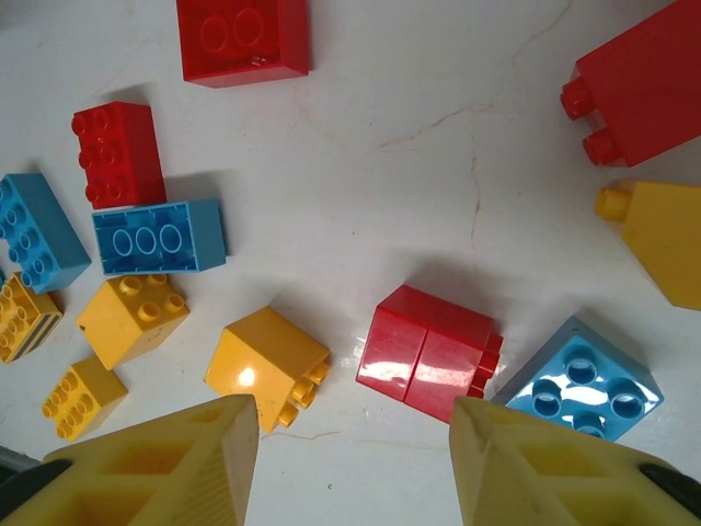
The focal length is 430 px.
Question: Work out how much the end effector should move sideways and vertically to point at the red lego @ <636, 87>.
A) right: 7.1 centimetres; up: 6.4 centimetres
B) left: 7.1 centimetres; down: 6.4 centimetres
C) right: 7.1 centimetres; down: 6.4 centimetres
D) left: 7.1 centimetres; up: 6.4 centimetres
Answer: A

Question: Is the gripper pointing at the small yellow plastic cube brick @ <266, 358> tightly enough, meaning within 3 centimetres?
A) Yes
B) No
Answer: B

Question: Which way is the light blue lego @ <581, 384> from the fingertips, left or right, and how far?
A) right: 7.2 centimetres
B) left: 7.2 centimetres
Answer: A

